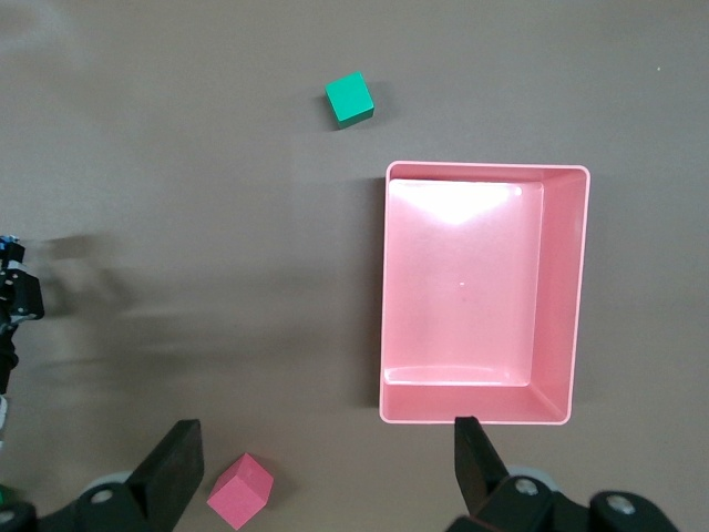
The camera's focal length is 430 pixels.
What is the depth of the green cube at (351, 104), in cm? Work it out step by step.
True span: about 5.7 cm
Opposite edges: (341, 77), (358, 120)
Span in the image = sqrt((358 - 341)^2 + (120 - 77)^2) = 46 px
Distance = focal length * true span / span in the image = 430 * 5.7 / 46 = 53.3 cm
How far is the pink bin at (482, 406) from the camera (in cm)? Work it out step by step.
True span: about 25.6 cm
Opposite edges: (383, 292), (579, 297)
Span in the image = sqrt((579 - 383)^2 + (297 - 292)^2) = 196 px
Distance = focal length * true span / span in the image = 430 * 25.6 / 196 = 56.2 cm
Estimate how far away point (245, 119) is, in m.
0.591
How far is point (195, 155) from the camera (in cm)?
59.7
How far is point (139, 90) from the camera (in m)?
0.586
